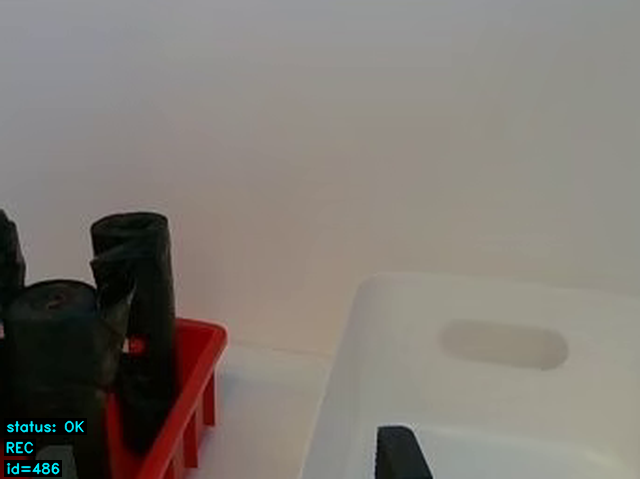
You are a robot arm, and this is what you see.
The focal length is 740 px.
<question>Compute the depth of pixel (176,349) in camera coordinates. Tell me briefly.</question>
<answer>Roughly 0.47 meters from the viewpoint.</answer>
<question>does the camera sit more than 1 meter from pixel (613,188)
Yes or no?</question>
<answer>no</answer>
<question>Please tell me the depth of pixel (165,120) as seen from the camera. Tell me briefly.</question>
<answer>0.56 meters from the camera.</answer>
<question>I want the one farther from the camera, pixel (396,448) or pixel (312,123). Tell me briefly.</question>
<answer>I think pixel (312,123).</answer>
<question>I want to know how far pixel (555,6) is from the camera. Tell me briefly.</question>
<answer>About 0.49 meters from the camera.</answer>
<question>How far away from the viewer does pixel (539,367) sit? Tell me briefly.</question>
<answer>I'd estimate 0.51 meters.</answer>
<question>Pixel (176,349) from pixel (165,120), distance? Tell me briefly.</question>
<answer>roughly 0.19 meters</answer>
